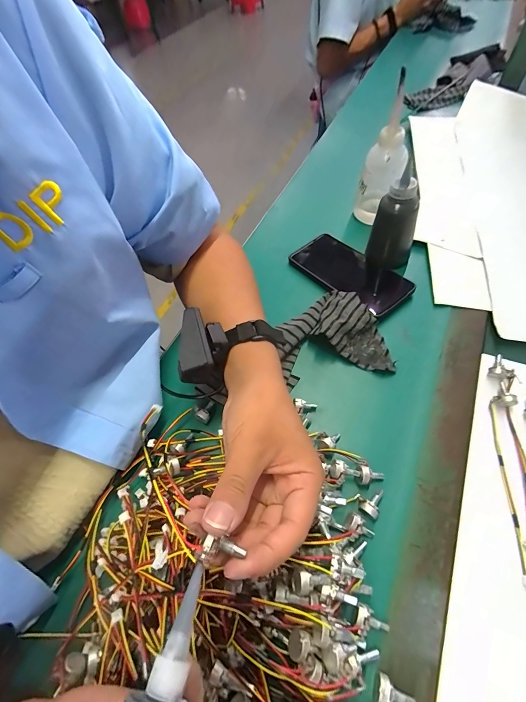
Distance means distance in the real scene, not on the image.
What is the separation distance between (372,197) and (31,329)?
49.2 centimetres

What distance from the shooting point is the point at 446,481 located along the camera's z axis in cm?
28.9

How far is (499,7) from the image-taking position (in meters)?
0.973

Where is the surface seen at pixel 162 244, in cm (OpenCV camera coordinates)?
(-10.1, -10.8, 31.6)

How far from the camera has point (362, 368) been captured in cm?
35.6

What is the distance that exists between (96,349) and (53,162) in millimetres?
141

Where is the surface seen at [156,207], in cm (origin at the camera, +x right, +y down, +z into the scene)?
(-9.9, -13.4, 29.1)

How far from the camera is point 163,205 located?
0.967 feet

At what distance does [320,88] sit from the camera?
4.072 feet

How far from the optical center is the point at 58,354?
24.6cm

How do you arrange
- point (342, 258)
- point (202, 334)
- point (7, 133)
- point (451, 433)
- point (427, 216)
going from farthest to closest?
point (427, 216)
point (342, 258)
point (451, 433)
point (202, 334)
point (7, 133)

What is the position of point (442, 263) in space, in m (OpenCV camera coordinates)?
(0.264, -0.128, 0.459)

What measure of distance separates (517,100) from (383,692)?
94.0cm

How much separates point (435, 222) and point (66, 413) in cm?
113.4

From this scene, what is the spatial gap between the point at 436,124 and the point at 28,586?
0.993 meters

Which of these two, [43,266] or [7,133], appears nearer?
[7,133]

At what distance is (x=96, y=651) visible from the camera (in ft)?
0.733

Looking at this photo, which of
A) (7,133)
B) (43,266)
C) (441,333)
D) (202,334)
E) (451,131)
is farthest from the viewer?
(451,131)

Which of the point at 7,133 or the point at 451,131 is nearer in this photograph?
the point at 7,133

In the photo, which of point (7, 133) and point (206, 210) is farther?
point (206, 210)

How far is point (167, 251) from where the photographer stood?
327mm

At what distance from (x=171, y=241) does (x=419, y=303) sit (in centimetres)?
31.1

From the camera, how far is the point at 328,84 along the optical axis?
1219mm
